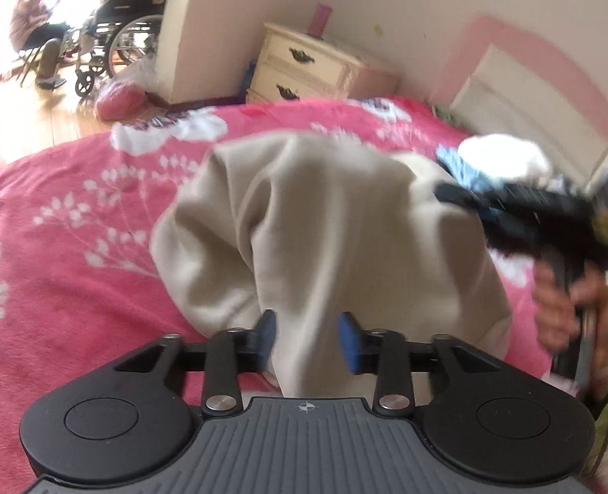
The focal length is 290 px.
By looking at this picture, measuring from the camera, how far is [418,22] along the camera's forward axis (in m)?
0.989

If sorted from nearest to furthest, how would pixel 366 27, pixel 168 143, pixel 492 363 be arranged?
pixel 492 363
pixel 168 143
pixel 366 27

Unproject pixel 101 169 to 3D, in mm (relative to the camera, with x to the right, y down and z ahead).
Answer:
(-238, -91, 275)

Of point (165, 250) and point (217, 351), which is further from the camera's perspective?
point (165, 250)

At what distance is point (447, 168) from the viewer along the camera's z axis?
1.990 feet

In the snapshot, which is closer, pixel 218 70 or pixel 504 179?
pixel 504 179

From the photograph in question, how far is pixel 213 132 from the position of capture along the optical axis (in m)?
0.396

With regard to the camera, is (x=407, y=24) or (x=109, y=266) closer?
(x=109, y=266)

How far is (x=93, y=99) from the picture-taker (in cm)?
118.6

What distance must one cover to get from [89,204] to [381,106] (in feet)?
2.510

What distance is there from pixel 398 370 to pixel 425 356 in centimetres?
1.7

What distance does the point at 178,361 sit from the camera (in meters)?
0.080

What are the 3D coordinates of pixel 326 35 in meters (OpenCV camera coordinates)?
(0.109, -1.061, 1.184)

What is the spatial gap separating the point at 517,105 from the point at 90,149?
4.210ft

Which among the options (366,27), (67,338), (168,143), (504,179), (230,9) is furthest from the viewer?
(366,27)

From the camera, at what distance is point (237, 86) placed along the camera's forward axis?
1382 mm

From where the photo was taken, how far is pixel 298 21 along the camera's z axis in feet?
3.996

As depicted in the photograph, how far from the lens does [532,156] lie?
20.15 inches

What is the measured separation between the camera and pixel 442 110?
921 mm

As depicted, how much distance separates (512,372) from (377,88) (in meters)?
1.260

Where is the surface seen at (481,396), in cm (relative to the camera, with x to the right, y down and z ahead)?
(4.5, 3.7, 5.7)

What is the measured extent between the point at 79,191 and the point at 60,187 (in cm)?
3.1

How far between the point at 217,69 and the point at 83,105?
2.711ft
